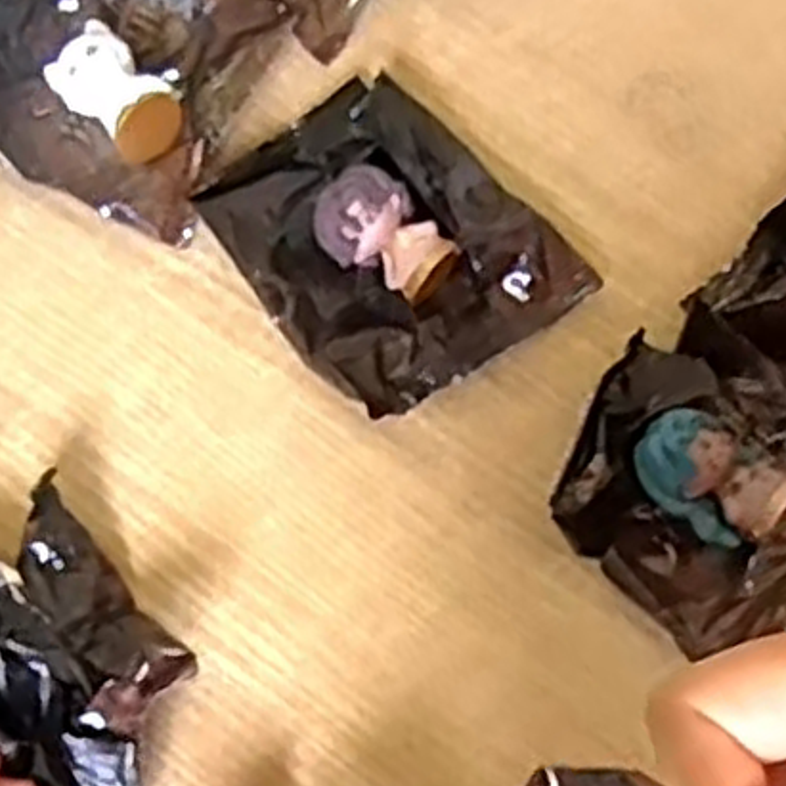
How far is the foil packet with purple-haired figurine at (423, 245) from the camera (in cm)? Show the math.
Edge pixels: (306, 113), (488, 365)
Actual size ≈ 8.6 cm
Size in pixels = √((488 − 306)² + (365 − 113)²) = 311 px
Focal length ≈ 1250 px
Distance = focal length × actual size / size in pixels = 1250 × 8.6 / 311 = 34.6 cm
